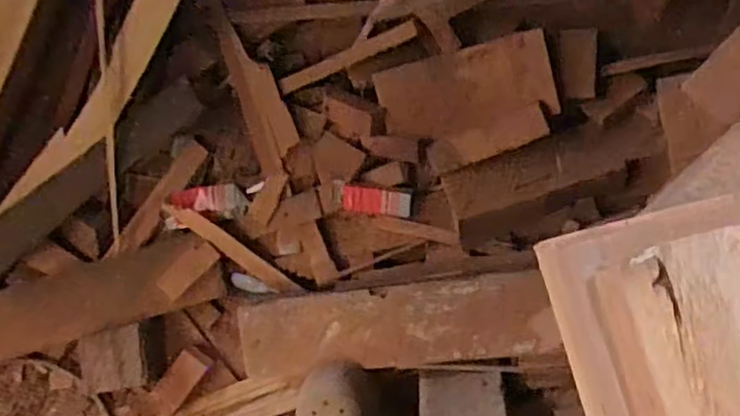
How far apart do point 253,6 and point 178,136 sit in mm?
242

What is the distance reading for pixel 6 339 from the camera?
3.800 feet

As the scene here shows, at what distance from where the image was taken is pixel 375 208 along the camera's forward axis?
40.03 inches

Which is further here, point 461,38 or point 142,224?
point 142,224

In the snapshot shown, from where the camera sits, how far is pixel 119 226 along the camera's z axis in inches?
43.21

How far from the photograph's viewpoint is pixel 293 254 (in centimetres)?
107.6

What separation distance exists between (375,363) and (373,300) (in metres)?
0.095

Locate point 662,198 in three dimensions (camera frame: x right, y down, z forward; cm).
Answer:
(19.3, -0.7, 44.8)

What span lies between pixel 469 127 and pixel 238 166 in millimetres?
379

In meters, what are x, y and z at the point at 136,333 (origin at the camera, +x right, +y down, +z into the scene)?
(-0.375, 0.201, 1.097)

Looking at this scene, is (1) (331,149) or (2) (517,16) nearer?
(2) (517,16)

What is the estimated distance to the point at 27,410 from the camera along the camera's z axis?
113.2cm

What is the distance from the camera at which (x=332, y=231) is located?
1063mm

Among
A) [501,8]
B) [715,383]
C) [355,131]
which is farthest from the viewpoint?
[355,131]

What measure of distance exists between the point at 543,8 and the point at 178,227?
65.1 cm

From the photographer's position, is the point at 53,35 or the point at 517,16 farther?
the point at 53,35

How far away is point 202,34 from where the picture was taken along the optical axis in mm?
1045

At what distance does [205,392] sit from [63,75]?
570 millimetres

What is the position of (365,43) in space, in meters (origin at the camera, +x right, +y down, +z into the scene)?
(-0.006, -0.246, 1.013)

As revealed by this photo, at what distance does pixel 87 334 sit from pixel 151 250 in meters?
0.170

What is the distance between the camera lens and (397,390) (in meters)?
1.001

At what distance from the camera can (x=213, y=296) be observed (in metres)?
1.108

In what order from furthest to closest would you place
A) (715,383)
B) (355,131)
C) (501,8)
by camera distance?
(355,131) > (501,8) > (715,383)
